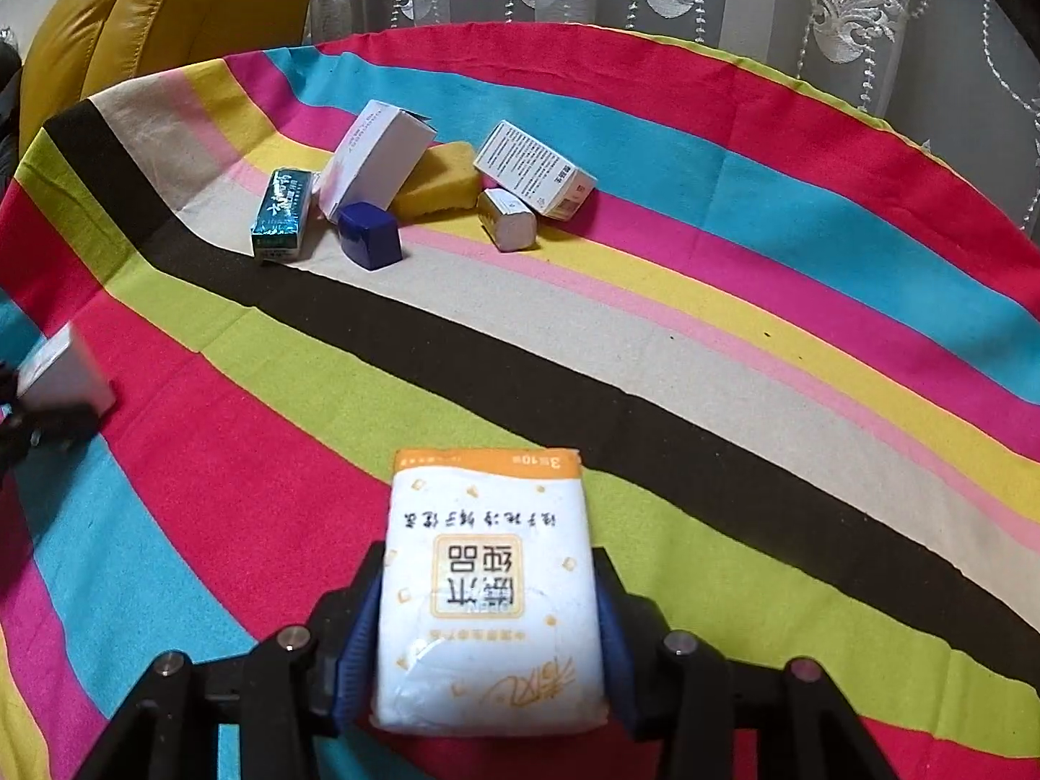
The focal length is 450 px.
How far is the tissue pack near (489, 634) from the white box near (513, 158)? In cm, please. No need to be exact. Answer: 28 centimetres
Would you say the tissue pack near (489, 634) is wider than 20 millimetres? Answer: yes
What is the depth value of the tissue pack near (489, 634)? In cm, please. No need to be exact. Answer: 9 centimetres
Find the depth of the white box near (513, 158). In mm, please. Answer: 244 millimetres
